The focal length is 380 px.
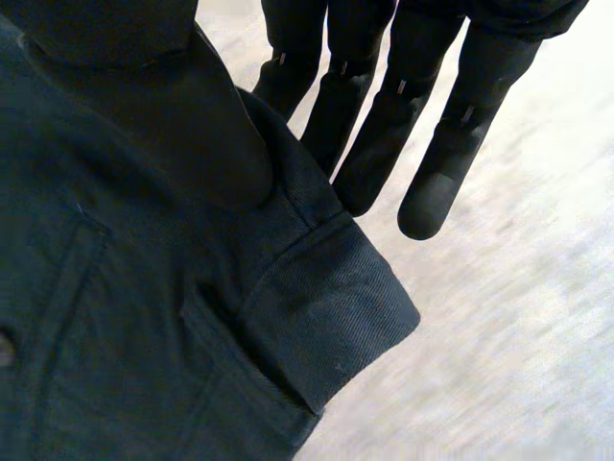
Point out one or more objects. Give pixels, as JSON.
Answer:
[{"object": "folded hem", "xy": [326, 327]}]

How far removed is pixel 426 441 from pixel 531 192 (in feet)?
1.251

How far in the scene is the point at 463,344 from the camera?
0.516m

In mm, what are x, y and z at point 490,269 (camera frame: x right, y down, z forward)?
(266, 60, 535)

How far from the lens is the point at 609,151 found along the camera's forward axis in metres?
0.565

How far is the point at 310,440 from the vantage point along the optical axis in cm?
49.5

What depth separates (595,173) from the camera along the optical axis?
0.559m

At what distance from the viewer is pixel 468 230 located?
54.7cm

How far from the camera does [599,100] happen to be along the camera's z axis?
581 mm

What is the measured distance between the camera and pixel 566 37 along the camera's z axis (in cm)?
60.2

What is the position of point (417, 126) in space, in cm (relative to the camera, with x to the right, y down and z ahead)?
(17.6, -15.6, 58.0)

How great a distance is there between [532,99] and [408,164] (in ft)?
0.745

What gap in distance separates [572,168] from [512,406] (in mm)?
355

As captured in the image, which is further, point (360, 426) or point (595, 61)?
point (595, 61)

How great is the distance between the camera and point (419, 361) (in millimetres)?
513

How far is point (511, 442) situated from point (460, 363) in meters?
0.115
